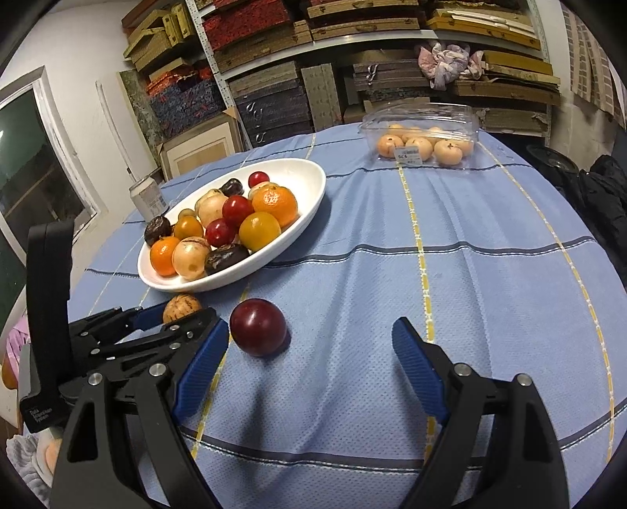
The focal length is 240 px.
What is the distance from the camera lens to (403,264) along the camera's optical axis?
7.36 inches

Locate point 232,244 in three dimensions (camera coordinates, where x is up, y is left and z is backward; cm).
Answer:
(1.2, 7.1, -21.5)

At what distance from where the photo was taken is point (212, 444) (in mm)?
117

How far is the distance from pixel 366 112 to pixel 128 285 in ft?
4.027

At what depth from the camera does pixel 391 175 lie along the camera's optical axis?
0.973 ft

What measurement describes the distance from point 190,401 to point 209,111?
158.9cm

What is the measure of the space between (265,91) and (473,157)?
1.190m

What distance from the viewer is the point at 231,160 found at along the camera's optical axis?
54.1 centimetres

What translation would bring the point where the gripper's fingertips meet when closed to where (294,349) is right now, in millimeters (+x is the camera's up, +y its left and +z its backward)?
(-28, 12, -32)

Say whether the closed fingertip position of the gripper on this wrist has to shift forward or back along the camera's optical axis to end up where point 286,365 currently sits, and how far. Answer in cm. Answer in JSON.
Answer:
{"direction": "forward", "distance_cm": 2.4}

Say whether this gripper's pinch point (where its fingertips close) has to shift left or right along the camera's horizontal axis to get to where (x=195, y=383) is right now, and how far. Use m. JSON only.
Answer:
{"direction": "left", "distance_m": 0.044}

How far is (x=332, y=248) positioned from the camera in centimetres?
22.3

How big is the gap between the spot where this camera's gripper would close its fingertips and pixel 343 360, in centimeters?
3.8

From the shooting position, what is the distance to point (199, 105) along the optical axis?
117.1 centimetres

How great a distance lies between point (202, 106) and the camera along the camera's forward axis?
117.9 cm

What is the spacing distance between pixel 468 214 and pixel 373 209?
0.345 ft

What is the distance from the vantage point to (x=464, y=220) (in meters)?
0.201

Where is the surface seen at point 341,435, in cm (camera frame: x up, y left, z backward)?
(-10.2, -1.8, -11.0)

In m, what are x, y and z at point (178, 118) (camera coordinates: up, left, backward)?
(0.933, 0.879, -1.239)

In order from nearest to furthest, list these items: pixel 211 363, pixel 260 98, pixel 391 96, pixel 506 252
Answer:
pixel 211 363 → pixel 506 252 → pixel 391 96 → pixel 260 98

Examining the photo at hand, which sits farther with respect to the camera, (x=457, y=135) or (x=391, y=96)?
(x=391, y=96)

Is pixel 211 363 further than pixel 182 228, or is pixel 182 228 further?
pixel 182 228

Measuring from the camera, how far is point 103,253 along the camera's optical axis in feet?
1.316

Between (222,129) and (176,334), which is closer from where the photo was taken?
(176,334)

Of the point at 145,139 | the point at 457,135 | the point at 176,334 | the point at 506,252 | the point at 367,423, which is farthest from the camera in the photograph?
the point at 145,139

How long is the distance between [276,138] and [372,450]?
1425 mm

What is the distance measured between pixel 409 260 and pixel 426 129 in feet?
0.746
